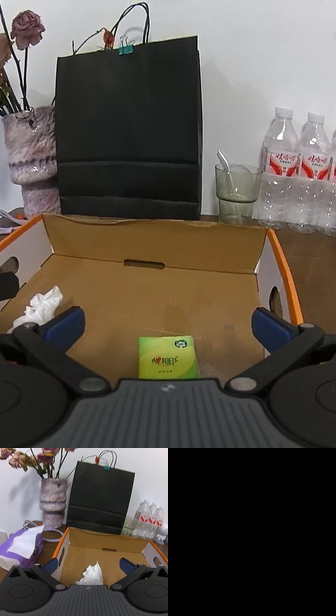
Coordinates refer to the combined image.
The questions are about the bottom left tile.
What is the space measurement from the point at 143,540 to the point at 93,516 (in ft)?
0.758

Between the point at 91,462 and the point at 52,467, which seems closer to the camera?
the point at 52,467

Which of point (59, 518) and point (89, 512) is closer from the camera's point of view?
point (89, 512)

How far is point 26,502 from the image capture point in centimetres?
51.5

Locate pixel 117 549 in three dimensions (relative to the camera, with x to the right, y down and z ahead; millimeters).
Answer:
(127, 68, 354)

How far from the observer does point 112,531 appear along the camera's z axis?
42.6 cm

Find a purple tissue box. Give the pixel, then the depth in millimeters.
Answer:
(19, 550), 186 millimeters

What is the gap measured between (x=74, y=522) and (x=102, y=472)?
0.815ft

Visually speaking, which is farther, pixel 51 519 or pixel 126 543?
pixel 51 519

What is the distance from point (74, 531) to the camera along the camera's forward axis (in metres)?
0.328

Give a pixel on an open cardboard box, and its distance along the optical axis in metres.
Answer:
(62,541), 0.248 metres

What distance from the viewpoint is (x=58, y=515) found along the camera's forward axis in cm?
44.6

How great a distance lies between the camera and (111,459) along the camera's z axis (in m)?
0.378

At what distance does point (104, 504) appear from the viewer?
38.4 cm

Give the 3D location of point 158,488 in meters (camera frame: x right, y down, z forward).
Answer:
(0.436, -0.269, 0.404)

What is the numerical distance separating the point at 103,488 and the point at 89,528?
18.5 centimetres

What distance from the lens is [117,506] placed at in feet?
1.241

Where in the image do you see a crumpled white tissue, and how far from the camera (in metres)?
(93, 574), 0.202 metres

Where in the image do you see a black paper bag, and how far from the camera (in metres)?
(99, 502), 0.383 metres

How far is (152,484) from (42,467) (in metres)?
0.585

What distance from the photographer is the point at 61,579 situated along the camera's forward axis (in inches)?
8.53
